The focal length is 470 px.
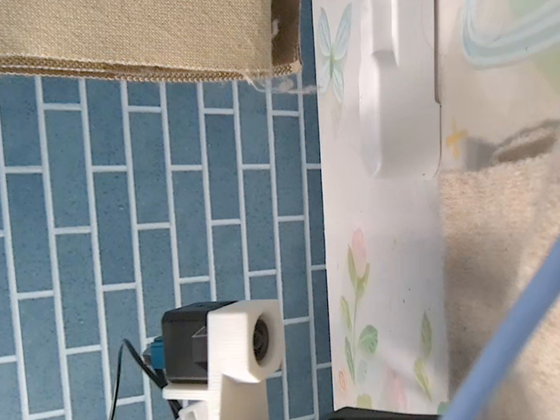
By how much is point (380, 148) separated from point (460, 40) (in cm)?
7.5

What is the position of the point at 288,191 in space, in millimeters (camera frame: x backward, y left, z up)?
(-623, -16, 21)

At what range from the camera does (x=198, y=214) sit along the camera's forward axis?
59.8 centimetres

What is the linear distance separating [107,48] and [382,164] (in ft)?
0.537

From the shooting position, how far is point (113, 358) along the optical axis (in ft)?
1.891

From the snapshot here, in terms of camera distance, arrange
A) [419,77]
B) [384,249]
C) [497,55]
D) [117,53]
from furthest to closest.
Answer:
[384,249], [419,77], [117,53], [497,55]

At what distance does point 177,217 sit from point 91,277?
0.112 m

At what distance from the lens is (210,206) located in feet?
1.973

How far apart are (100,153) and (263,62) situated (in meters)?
0.350

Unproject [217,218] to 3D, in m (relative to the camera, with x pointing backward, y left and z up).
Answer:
(-0.603, 0.071, -0.012)

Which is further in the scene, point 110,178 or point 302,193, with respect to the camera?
point 302,193

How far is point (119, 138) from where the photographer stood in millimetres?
580

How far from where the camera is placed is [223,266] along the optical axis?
0.605 m

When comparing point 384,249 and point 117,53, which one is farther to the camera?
point 384,249

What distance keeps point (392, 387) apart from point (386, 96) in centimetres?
23.2

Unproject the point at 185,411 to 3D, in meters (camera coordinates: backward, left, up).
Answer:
(-0.209, 0.039, -0.082)

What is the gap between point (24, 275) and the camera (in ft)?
1.828

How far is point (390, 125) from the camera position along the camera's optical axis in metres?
0.295

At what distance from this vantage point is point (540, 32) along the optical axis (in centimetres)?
20.9

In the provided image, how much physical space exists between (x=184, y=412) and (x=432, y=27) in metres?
0.249

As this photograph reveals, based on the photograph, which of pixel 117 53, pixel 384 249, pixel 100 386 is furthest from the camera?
pixel 100 386

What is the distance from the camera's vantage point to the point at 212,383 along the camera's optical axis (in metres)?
0.190
